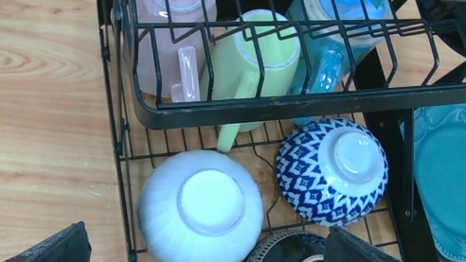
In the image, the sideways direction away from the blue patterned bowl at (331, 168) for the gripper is left.
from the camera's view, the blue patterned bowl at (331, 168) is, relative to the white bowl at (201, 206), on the right.
